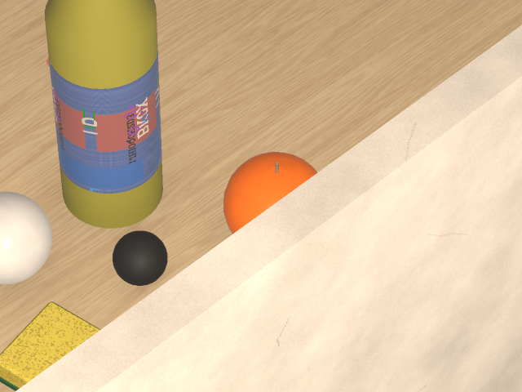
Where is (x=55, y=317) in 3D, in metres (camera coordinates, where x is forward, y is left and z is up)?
(1.293, 0.144, -0.085)

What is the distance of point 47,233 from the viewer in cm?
131.7

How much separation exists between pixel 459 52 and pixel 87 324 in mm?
409

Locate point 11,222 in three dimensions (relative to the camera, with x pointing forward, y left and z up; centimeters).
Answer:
(129.7, 17.5, -1.9)

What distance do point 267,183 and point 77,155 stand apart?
0.137 metres

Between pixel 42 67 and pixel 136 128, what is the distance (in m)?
0.207

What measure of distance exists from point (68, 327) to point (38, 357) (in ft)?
0.104

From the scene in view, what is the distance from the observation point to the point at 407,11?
1.532m

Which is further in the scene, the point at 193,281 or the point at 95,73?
the point at 95,73

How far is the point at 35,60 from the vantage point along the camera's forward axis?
1489mm

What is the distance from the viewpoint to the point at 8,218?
1.297m

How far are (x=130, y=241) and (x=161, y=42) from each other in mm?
243

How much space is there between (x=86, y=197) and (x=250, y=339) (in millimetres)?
635

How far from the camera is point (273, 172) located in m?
1.322

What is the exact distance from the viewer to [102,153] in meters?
1.314

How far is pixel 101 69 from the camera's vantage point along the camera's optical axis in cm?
124.9

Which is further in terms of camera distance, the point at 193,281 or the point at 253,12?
the point at 253,12

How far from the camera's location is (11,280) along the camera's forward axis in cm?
131.4

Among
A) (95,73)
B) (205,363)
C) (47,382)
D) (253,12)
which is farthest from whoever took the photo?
(253,12)

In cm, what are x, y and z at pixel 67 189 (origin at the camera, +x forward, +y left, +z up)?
(136.9, 14.3, 0.5)

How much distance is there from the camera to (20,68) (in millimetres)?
1483

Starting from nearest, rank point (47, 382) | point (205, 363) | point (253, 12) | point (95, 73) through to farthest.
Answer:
point (47, 382)
point (205, 363)
point (95, 73)
point (253, 12)
